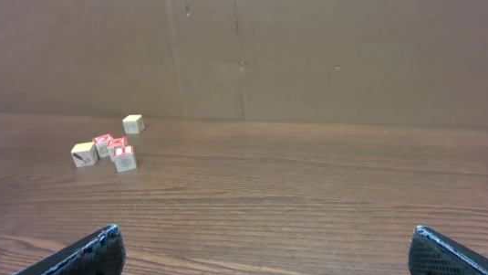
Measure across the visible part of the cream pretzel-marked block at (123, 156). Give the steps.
Actual size ≈ 3.8 cm
Edge pixels: (122, 147), (126, 170)
Size in pixels = √((126 - 122)² + (170 - 147)²) = 23 px
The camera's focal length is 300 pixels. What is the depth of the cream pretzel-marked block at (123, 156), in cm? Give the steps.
Depth = focal length · actual size / size in pixels = 300 · 3.8 / 23 = 49.6 cm
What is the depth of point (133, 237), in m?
0.35
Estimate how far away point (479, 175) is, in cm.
43.4
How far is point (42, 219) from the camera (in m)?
0.39
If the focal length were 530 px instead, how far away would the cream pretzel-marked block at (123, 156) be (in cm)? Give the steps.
Depth = focal length · actual size / size in pixels = 530 · 3.8 / 23 = 87.6 cm
